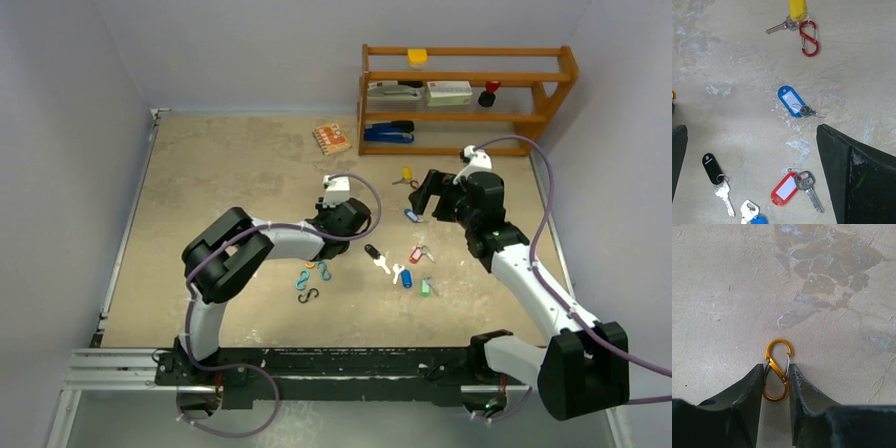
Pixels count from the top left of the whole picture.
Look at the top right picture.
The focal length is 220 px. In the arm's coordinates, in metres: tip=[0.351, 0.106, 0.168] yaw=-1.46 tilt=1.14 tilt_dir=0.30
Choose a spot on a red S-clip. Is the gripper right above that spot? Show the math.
Red S-clip: at (808, 37)
Where the gripper would land: (796, 139)
Offset right in the image ≈ 0.025 m
Offset up in the image ≈ 0.136 m
Image right, in the arm's axes = (cos(yaw), sin(yaw)) = (cos(-1.46), sin(-1.46)) = (0.111, -0.994)
Image up, in the arm's axes = (-sin(yaw), cos(yaw)) = (0.994, 0.111)
Move = offset right × image right + offset up × image up = 0.025 × (0.111, -0.994) + 0.136 × (0.994, 0.111) = (0.138, -0.010) m
Goal = tip + move = (0.351, 0.106) + (0.138, -0.010) = (0.489, 0.096) m
Length of the move = √(0.138² + (-0.010)²) = 0.138 m
Lined up (within 0.02 m)? 0.138 ≥ 0.02, so no
